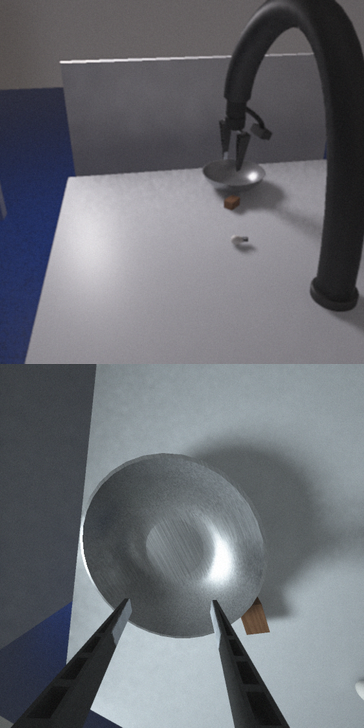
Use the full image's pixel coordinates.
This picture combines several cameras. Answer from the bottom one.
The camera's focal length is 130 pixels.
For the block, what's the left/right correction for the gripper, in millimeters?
95mm right
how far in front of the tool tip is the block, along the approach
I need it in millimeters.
about 37mm
